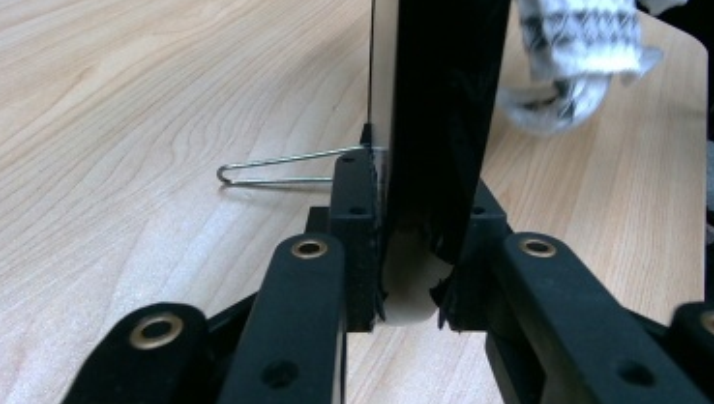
Q: I want to know how far pixel [645, 18] is from the camera.
A) 86.2 cm
B) 41.5 cm
A: B) 41.5 cm
Q: I want to know how far pixel [333, 242] is from the camera.
A) 14.9 cm
B) 27.8 cm
C) 8.0 cm
A: C) 8.0 cm
Q: I want to know how far pixel [494, 211] is from the camera.
A) 17.5 cm
B) 8.6 cm
A: B) 8.6 cm
Q: I want to know how far pixel [64, 151] is from the camera.
A) 34.4 cm
B) 11.9 cm
C) 20.2 cm
A: C) 20.2 cm
Q: I want to know how far pixel [389, 234] is from the camera.
A) 7.6 cm
B) 5.4 cm
A: A) 7.6 cm
Q: I want to know how far pixel [600, 250] is from the camera.
A) 11.5 cm
B) 46.6 cm
C) 23.1 cm
D) 93.8 cm
A: C) 23.1 cm
